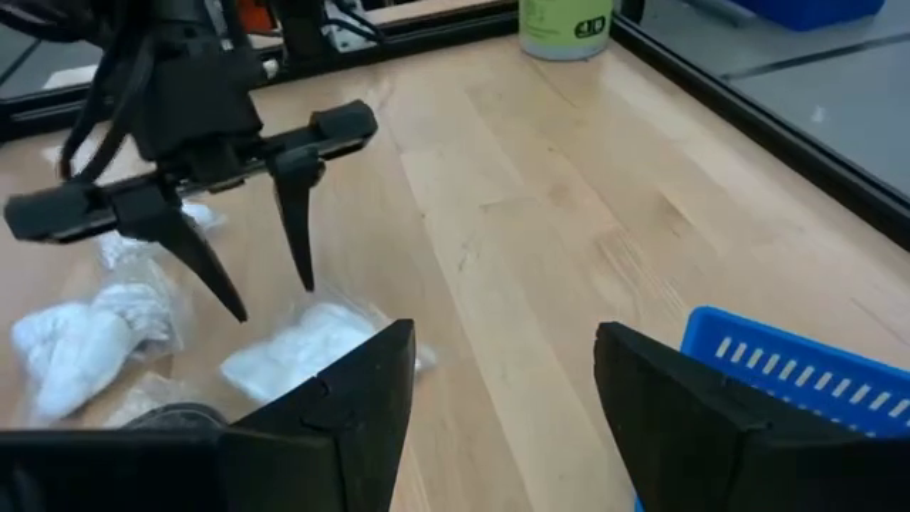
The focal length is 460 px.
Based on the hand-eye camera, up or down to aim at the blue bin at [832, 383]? Down.
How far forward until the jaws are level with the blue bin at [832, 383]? Roughly 3.2 inches.
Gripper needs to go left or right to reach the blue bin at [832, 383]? Right.
